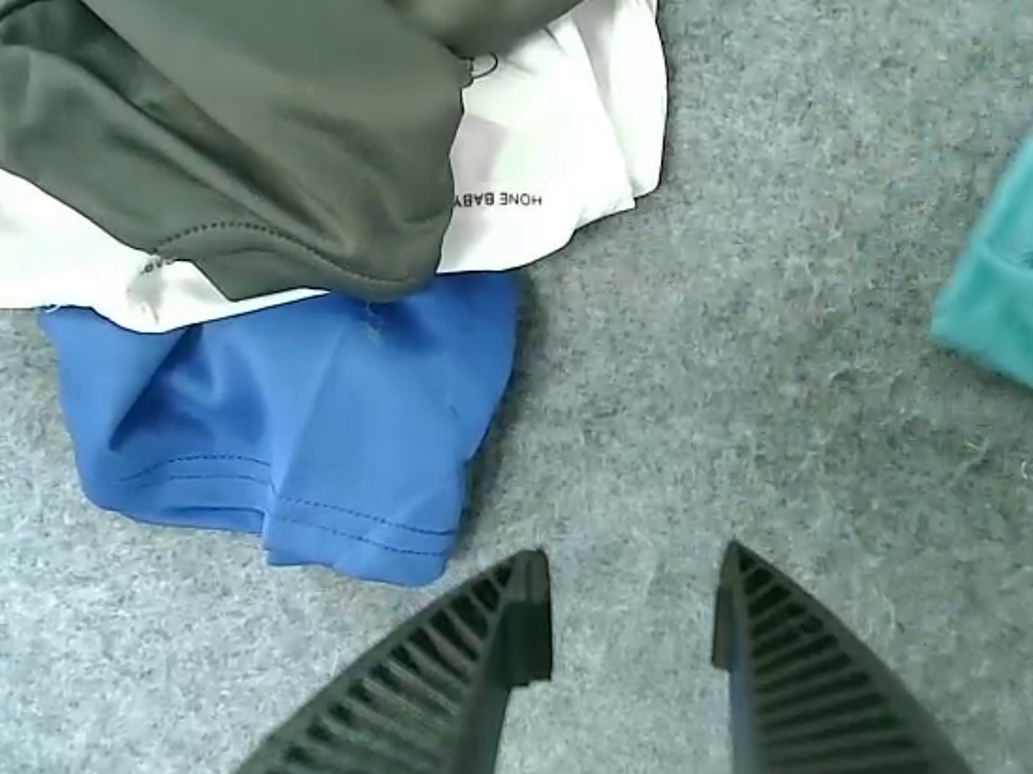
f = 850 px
| straight-line distance the dark olive shirt located at x=226, y=136 to the blue shirt located at x=301, y=436 | 78 mm |
| the blue shirt located at x=301, y=436 physical width | 72 mm |
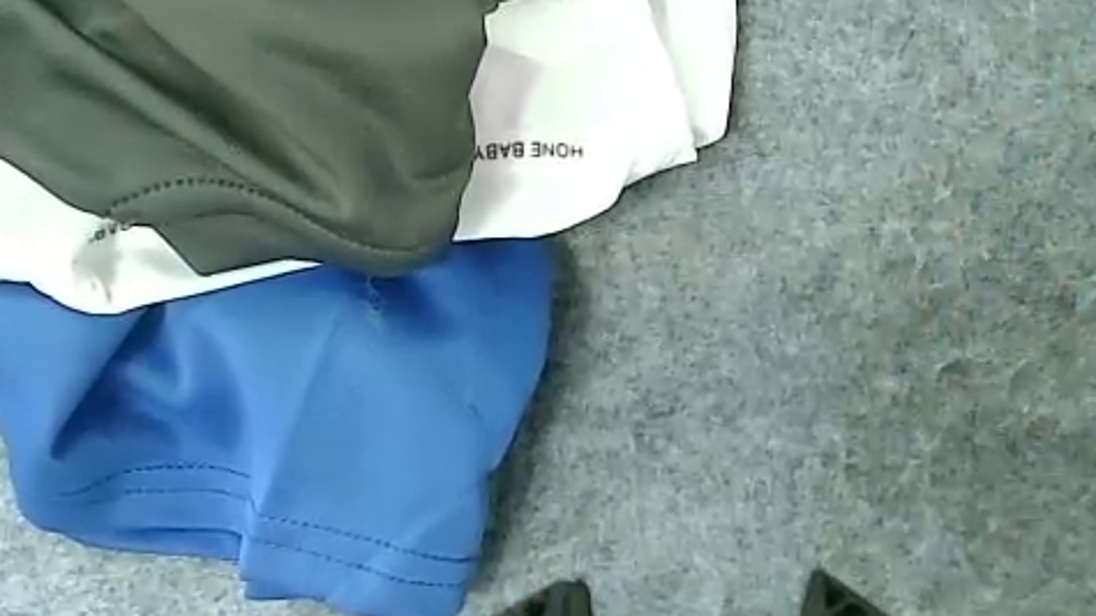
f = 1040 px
| straight-line distance the dark olive shirt located at x=194, y=51 to the blue shirt located at x=289, y=441 | 82 mm |
